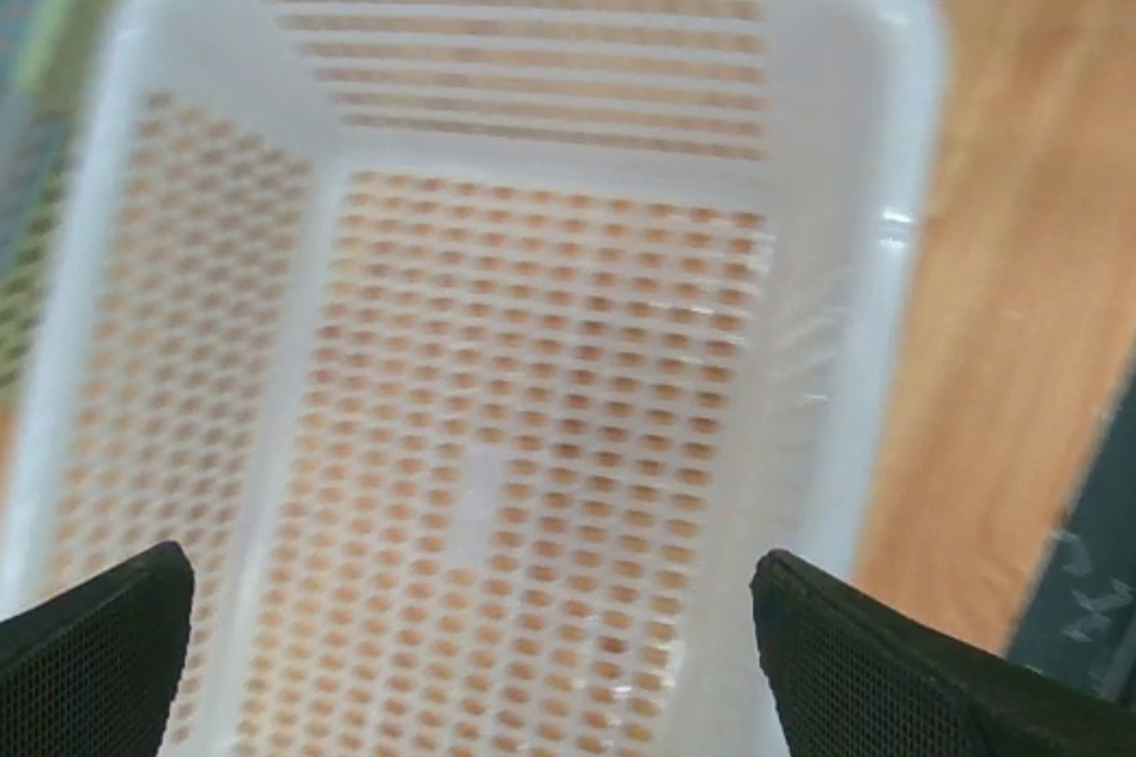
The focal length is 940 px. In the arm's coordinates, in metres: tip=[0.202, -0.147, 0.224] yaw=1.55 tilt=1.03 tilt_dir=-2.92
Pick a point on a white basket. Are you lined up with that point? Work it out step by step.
White basket: at (479, 292)
Going straight down, the gripper lands at: (690, 555)
Gap right in the image ~ -0.083 m
Gap up in the image ~ 0.105 m
Image right, in the arm's axes = (cos(yaw), sin(yaw)) = (cos(1.55), sin(1.55)) = (0.021, 1.000)
Image up, in the arm's axes = (-sin(yaw), cos(yaw)) = (-1.000, 0.021)
Move = gap right * image right + gap up * image up = -0.083 * (0.021, 1.000) + 0.105 * (-1.000, 0.021) = (-0.107, -0.081) m
Goal = tip + move = (0.202, -0.147) + (-0.107, -0.081) = (0.095, -0.228) m
Length of the move = sqrt((-0.107)**2 + (-0.081)**2) = 0.134 m
Lined up (within 0.02 m)? 0.134 >= 0.02, so no
